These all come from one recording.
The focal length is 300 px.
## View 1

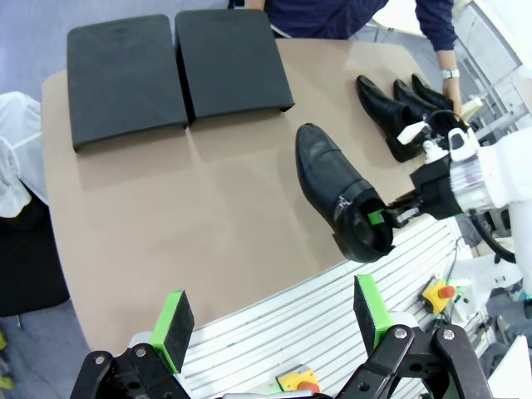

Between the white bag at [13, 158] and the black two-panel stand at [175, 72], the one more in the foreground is the black two-panel stand.
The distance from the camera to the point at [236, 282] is 518 millimeters.
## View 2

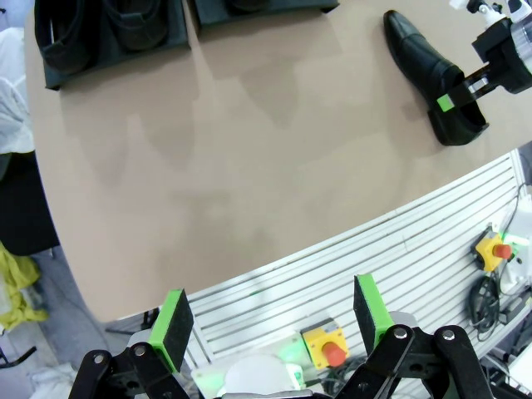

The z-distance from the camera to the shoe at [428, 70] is 409 millimeters.
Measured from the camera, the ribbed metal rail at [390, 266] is 617 millimeters away.
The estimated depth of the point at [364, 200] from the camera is 455 millimeters.
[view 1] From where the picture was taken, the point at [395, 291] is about 780 millimeters away.
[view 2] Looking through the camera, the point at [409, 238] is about 624 millimeters away.
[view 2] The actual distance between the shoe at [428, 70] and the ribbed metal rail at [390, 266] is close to 412 millimeters.
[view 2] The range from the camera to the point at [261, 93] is 426 millimeters.
